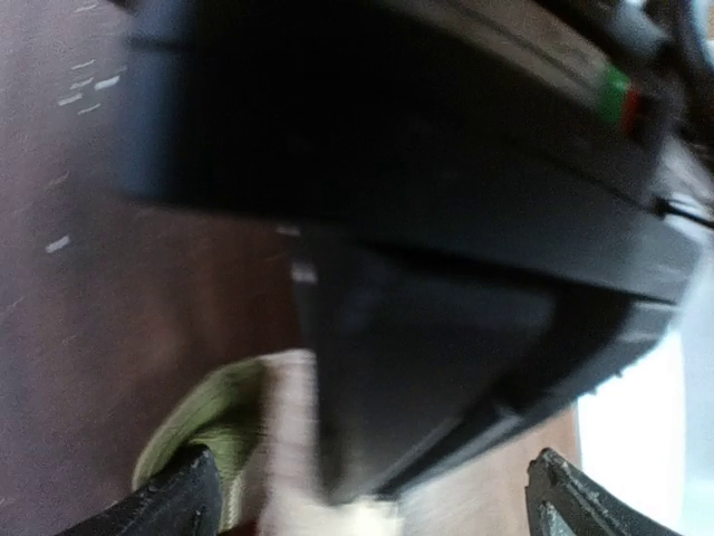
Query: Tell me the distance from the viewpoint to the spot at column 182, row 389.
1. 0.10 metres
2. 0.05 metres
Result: 1
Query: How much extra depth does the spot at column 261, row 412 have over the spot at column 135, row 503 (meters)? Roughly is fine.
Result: 0.05 metres
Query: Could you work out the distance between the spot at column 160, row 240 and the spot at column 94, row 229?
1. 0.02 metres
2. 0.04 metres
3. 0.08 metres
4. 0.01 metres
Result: 1
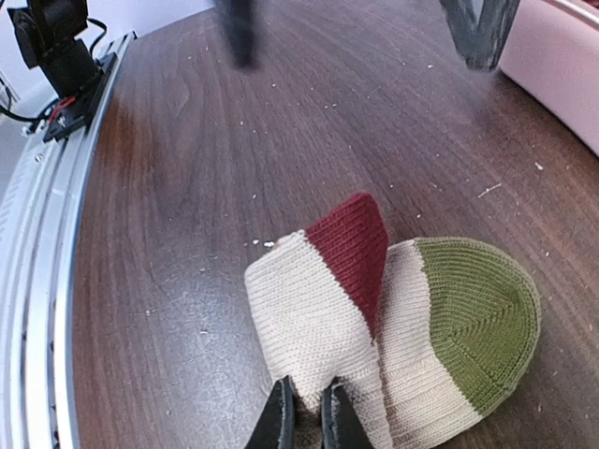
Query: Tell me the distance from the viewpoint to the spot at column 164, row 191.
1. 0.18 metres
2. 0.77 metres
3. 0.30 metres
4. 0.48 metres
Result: 1
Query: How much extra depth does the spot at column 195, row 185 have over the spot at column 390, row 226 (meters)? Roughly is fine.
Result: 0.04 metres
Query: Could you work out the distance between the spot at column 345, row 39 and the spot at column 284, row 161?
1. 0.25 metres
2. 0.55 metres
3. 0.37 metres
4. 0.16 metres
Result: 4
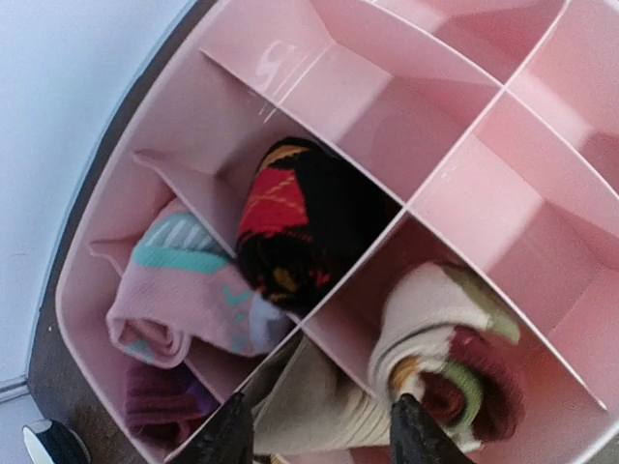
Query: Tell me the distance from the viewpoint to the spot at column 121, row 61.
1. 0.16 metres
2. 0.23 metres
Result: 2
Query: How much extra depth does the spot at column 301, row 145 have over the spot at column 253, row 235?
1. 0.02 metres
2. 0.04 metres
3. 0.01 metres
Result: 2
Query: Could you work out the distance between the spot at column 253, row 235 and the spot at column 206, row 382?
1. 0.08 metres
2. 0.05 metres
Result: 1
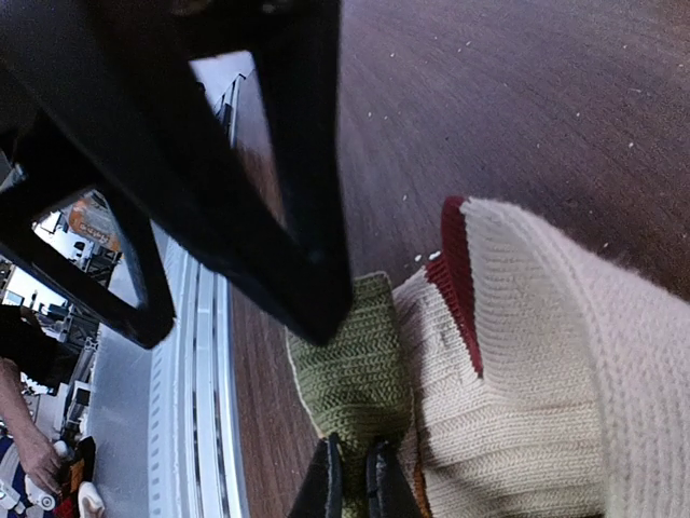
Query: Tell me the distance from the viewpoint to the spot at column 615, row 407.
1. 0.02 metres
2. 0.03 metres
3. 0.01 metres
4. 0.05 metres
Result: 2
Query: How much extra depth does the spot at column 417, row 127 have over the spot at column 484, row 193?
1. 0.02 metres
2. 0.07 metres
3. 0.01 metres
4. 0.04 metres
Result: 4
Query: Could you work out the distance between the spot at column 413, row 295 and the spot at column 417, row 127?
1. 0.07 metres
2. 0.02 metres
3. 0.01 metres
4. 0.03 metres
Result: 1
